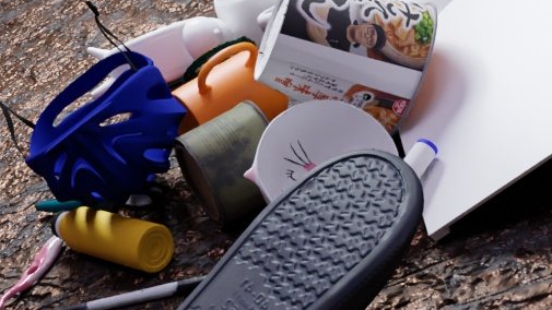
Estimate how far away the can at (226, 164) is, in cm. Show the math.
Edge pixels: (233, 107), (233, 229)
True size ≈ 10.8 cm
Apparent size = 229 - 107 = 122 px
Focal length ≈ 1000 px
Depth = focal length × true size / apparent size = 1000 × 10.8 / 122 = 88.5 cm
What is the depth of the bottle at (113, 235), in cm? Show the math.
Edge pixels: (54, 222), (174, 252)
True size ≈ 11.3 cm
Apparent size = √((174 - 54)² + (252 - 222)²) = 124 px
Depth = focal length × true size / apparent size = 1000 × 11.3 / 124 = 91.1 cm
